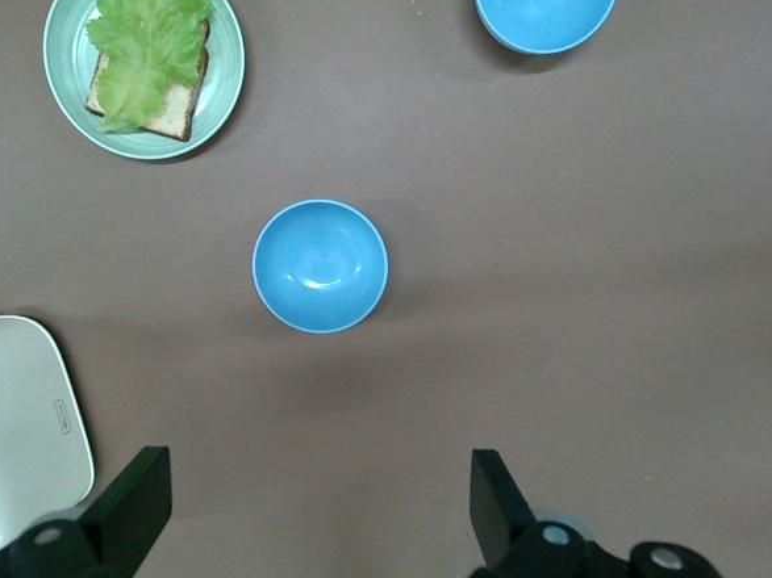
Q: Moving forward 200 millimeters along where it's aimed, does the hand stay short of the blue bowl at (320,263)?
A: yes
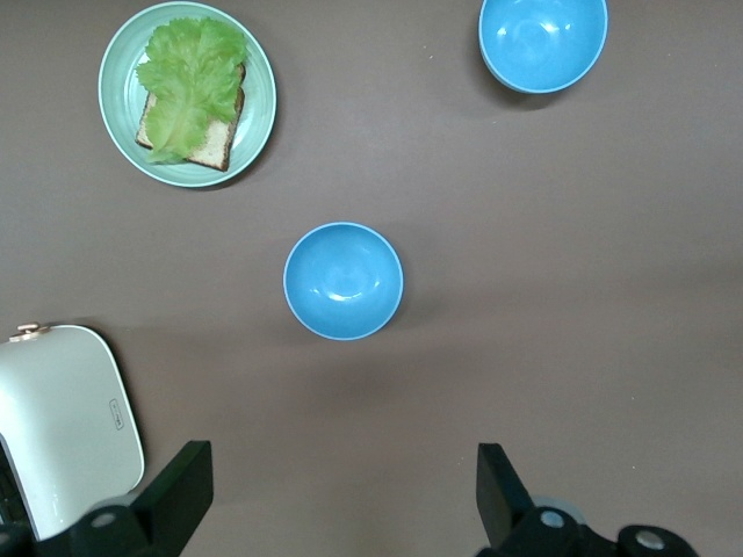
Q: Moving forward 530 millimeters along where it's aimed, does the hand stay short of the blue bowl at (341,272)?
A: no
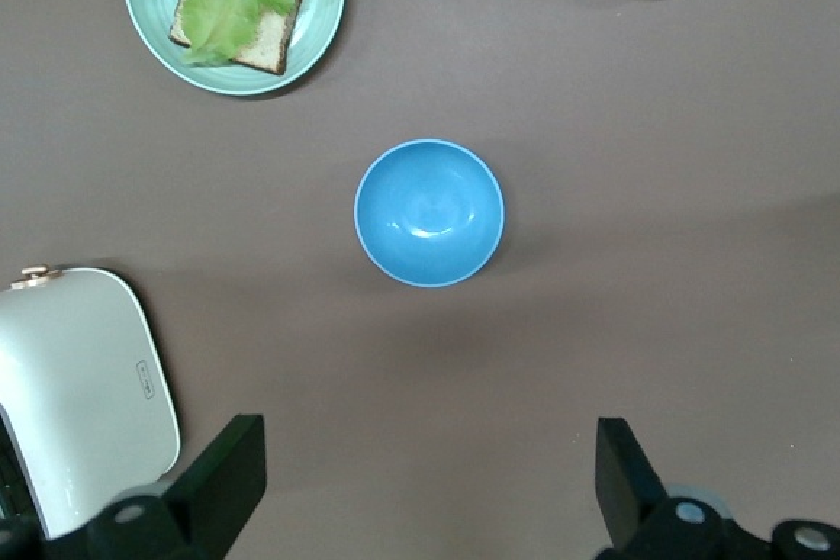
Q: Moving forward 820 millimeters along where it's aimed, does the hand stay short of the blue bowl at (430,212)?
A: no
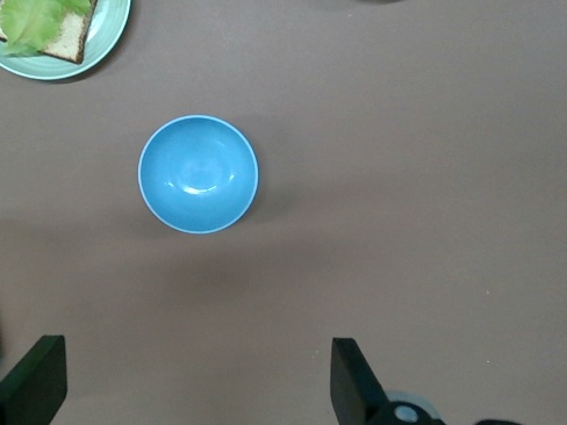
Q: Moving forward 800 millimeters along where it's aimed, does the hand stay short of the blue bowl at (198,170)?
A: no
